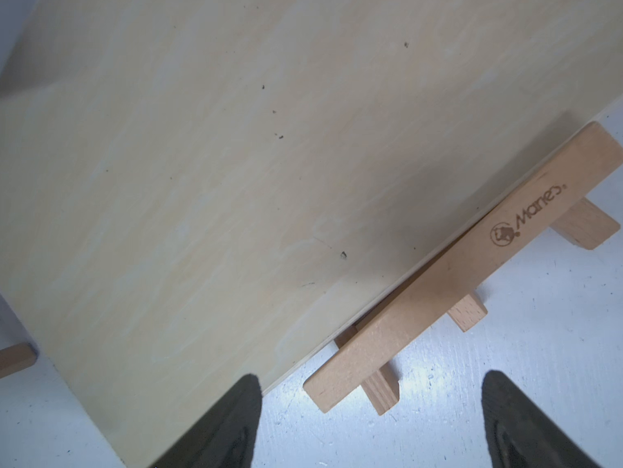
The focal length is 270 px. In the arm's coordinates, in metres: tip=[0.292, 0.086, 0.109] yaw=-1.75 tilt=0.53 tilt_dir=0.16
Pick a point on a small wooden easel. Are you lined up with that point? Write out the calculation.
Small wooden easel: at (549, 200)
Where the gripper would land: (374, 343)
Error right in the image: about 0.076 m
Error up in the image: about 0.065 m
Image right, in the arm's axes = (cos(yaw), sin(yaw)) = (cos(-1.75), sin(-1.75)) = (-0.178, -0.984)
Image up, in the arm's axes = (-sin(yaw), cos(yaw)) = (0.984, -0.178)
Move = error right * image right + error up * image up = 0.076 * (-0.178, -0.984) + 0.065 * (0.984, -0.178) = (0.050, -0.086) m
New position = tip + move = (0.292, 0.086) + (0.050, -0.086) = (0.342, 0.000) m
Distance to move = sqrt(0.050^2 + (-0.086)^2) = 0.099 m
Lined up (within 0.02 m)? 0.099 >= 0.02, so no
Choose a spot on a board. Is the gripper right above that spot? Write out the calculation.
Board: at (238, 144)
Where the gripper would land: (374, 343)
Error right in the image: about -0.089 m
Error up in the image: about 0.104 m
Image right, in the arm's axes = (cos(yaw), sin(yaw)) = (cos(-1.75), sin(-1.75)) = (-0.178, -0.984)
Image up, in the arm's axes = (-sin(yaw), cos(yaw)) = (0.984, -0.178)
Move = error right * image right + error up * image up = -0.089 * (-0.178, -0.984) + 0.104 * (0.984, -0.178) = (0.118, 0.069) m
New position = tip + move = (0.292, 0.086) + (0.118, 0.069) = (0.410, 0.155) m
Distance to move = sqrt(0.118^2 + 0.069^2) = 0.137 m
Lined up (within 0.02 m)? 0.137 >= 0.02, so no
